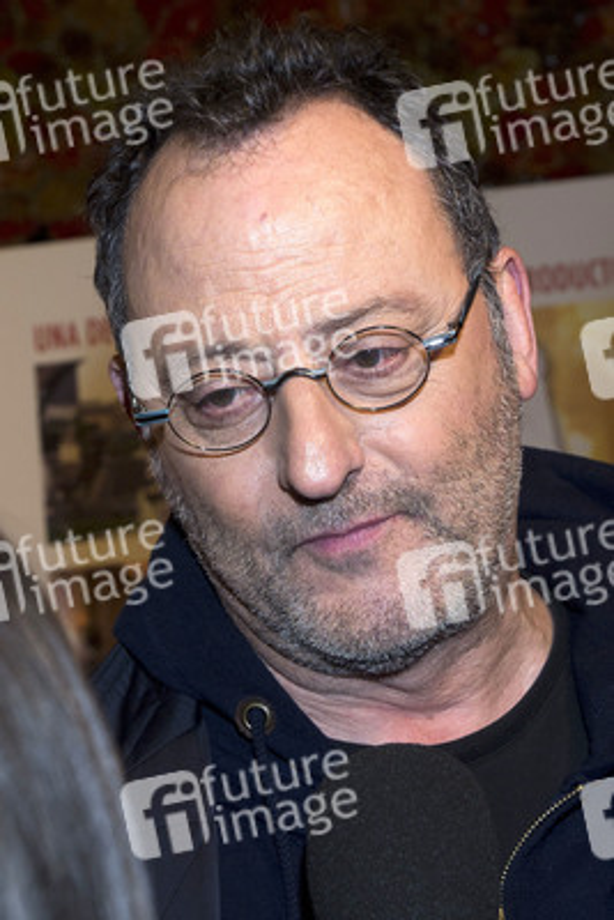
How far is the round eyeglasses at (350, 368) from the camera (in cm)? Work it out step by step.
Edges: (134, 425), (471, 309)
Actual size ~ 16.2 cm
Size in pixels = sqrt((471 - 134)**2 + (425 - 309)**2) = 356 px
Focal length ~ 1540 px
Depth = focal length * actual size / size in pixels = 1540 * 16.2 / 356 = 70.1 cm
